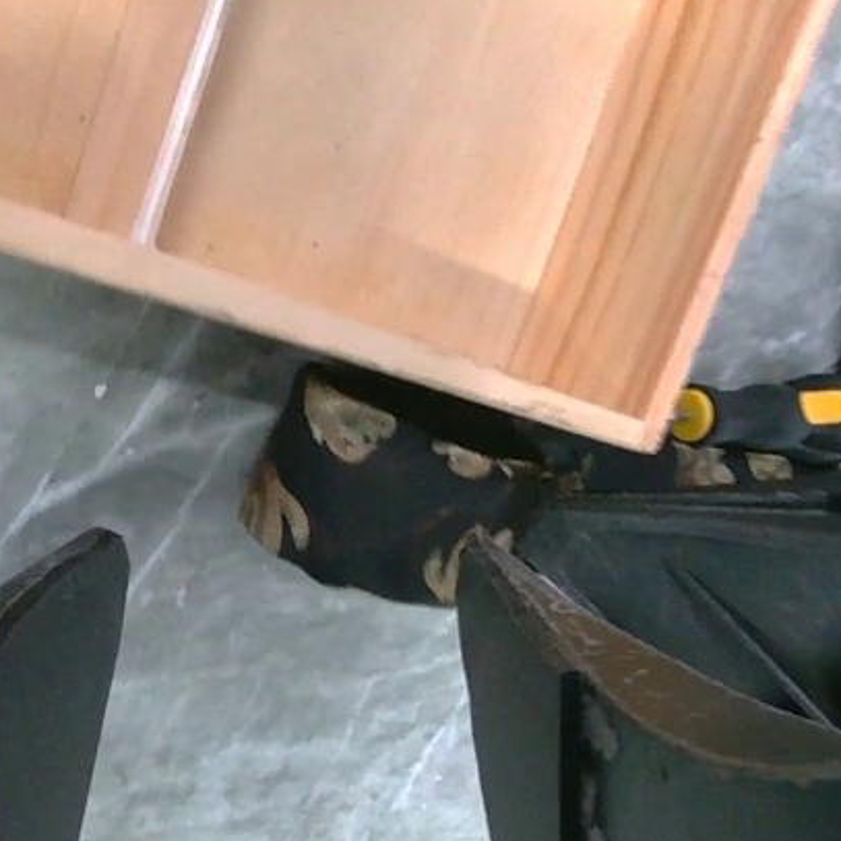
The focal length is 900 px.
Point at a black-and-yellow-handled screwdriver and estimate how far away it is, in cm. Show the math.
Position in the image: (821, 418)
Edges: (790, 381), (790, 459)
Size in the image = 459 − 381 = 78 px
Real size ≈ 2.2 cm
Depth = focal length × real size / size in the image = 900 × 2.2 / 78 = 25.4 cm
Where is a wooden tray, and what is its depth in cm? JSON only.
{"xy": [408, 149], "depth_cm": 18.8}
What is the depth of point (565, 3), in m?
0.194
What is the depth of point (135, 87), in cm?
16.0
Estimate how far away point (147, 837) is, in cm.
21.2
